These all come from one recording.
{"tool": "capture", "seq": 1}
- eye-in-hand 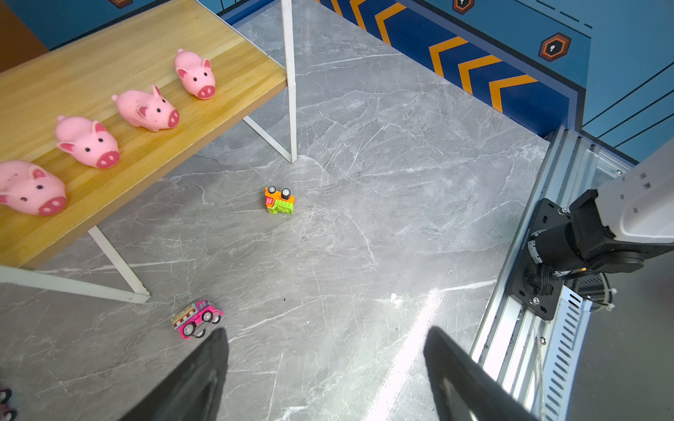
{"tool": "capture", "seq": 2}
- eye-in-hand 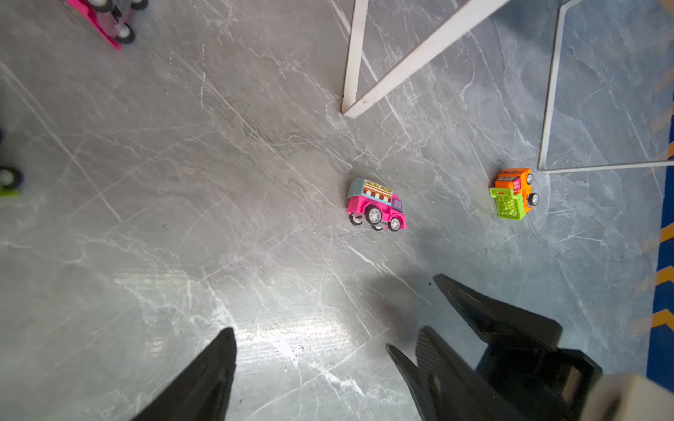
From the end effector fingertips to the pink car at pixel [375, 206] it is 11.4 centimeters.
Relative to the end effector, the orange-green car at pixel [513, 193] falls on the right.
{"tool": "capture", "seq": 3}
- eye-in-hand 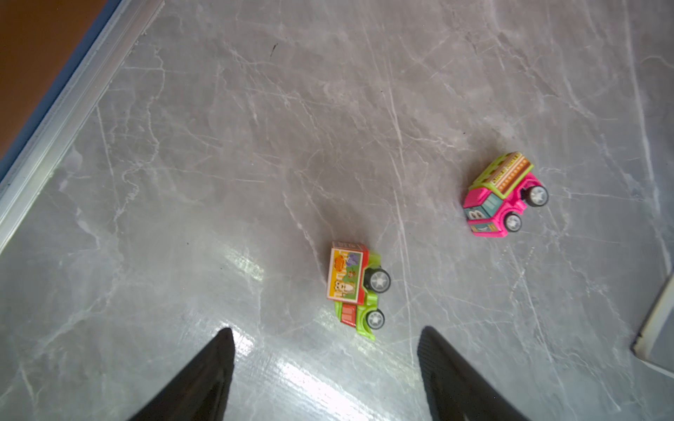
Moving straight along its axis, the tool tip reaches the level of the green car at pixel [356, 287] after 4.3 centimeters.
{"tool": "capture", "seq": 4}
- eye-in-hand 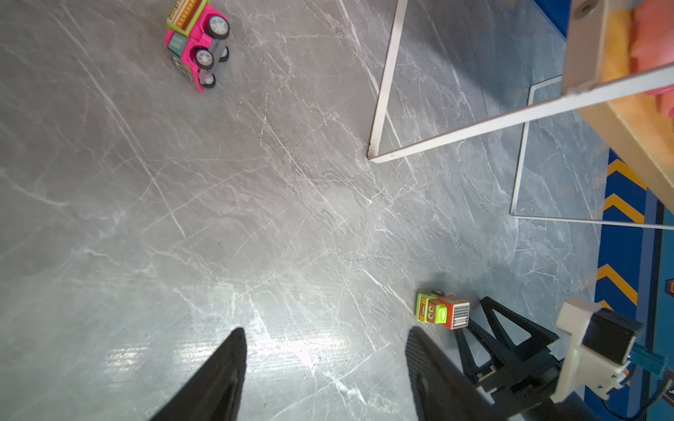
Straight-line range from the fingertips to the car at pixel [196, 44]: 17.7 centimeters.
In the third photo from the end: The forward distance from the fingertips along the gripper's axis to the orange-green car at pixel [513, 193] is 17.0 centimeters.
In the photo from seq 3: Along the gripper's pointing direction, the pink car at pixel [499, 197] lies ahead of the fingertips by 7.4 centimeters.
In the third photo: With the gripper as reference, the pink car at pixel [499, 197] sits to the right.
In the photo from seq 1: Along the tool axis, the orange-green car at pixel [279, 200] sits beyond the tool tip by 26.5 centimeters.
